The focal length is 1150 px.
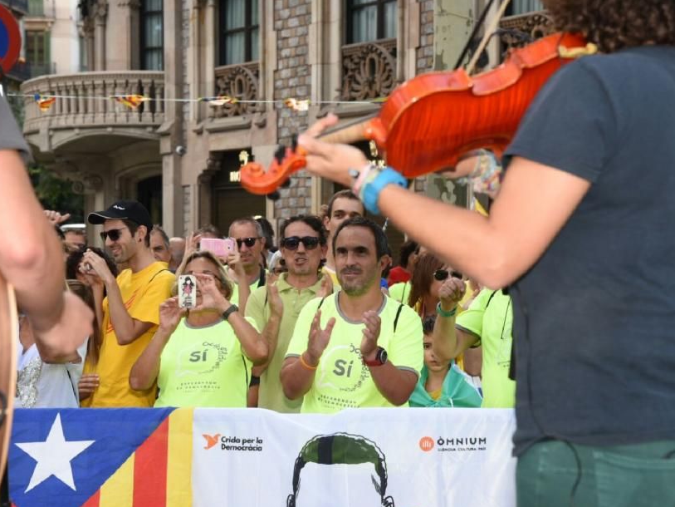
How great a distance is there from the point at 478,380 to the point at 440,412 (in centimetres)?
185

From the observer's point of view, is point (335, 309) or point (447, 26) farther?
point (447, 26)

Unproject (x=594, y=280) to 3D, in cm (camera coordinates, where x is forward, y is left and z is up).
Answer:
(231, -51, -5)

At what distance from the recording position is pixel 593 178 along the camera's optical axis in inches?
88.7

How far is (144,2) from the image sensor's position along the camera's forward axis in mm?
26289

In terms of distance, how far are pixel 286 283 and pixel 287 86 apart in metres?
14.6

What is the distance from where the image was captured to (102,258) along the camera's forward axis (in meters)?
7.13

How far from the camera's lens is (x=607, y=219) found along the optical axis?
231cm

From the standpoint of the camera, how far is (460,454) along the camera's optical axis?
219 inches

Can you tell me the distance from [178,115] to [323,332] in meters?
18.8

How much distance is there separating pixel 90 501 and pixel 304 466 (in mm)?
1076

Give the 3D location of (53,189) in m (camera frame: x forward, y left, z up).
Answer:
(42.56, 10.50, 2.38)

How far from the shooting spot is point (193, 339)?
6359mm

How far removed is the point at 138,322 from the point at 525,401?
456 centimetres

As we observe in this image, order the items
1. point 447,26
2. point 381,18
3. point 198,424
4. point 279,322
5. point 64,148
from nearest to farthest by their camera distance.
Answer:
point 198,424
point 279,322
point 447,26
point 381,18
point 64,148

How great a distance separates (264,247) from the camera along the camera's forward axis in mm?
9393

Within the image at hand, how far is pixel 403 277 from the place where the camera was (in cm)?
1031

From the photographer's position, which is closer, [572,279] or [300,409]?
[572,279]

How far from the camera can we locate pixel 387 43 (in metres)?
19.7

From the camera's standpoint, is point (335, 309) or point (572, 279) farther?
point (335, 309)

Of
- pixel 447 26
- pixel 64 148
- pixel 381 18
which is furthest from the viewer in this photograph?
pixel 64 148

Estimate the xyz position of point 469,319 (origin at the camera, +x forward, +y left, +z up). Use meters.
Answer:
(6.16, -0.70, -0.35)

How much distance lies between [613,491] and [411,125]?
86cm
